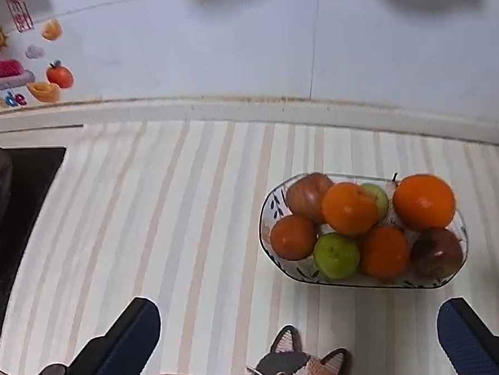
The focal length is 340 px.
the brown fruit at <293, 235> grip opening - 5.0 centimeters
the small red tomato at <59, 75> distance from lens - 46.4 centimeters
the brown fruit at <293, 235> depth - 37.7 centimeters
